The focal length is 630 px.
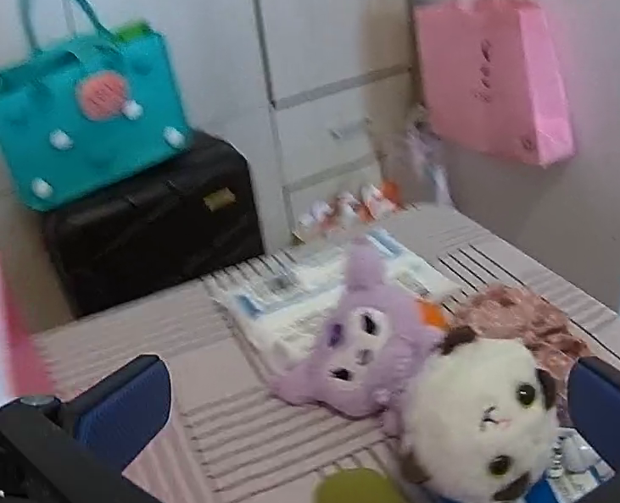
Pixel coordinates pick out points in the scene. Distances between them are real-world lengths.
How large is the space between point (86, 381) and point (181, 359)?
0.07m

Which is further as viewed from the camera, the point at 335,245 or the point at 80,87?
the point at 80,87

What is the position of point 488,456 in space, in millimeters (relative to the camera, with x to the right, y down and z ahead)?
(70, 83, 237)

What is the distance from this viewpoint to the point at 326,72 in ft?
4.12

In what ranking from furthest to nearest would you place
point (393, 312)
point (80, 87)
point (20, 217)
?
point (20, 217), point (80, 87), point (393, 312)

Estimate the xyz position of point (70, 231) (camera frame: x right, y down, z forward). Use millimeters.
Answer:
(-360, -27, 907)

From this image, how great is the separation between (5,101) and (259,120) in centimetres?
54.5

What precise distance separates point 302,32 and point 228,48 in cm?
15.8

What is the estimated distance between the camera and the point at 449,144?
1292mm

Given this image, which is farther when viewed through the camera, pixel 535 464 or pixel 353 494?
pixel 353 494

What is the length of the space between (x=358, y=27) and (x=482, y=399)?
112.6 cm

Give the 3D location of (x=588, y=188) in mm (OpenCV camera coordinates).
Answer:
(457, -102, 971)

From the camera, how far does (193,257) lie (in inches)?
40.28

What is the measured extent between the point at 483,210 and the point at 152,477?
1078 mm

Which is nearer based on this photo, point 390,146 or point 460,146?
point 460,146

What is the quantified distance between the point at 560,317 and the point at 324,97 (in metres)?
1.00

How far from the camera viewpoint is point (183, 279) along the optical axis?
1030 mm

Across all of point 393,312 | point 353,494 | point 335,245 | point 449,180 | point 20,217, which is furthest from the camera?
point 449,180

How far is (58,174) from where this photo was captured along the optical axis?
2.968ft

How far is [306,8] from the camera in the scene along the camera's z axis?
3.843 feet

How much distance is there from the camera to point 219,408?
37.3cm

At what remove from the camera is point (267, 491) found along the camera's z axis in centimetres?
31.7

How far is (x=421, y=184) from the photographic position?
134.2 cm
